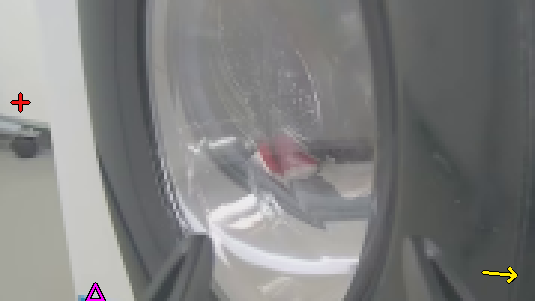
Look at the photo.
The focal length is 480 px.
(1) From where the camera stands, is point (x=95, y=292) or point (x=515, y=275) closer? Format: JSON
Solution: {"answer": "point (x=515, y=275)"}
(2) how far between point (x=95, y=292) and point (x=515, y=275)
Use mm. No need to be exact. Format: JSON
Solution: {"answer_mm": 581}
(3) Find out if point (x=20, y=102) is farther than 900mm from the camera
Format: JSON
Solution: {"answer": true}
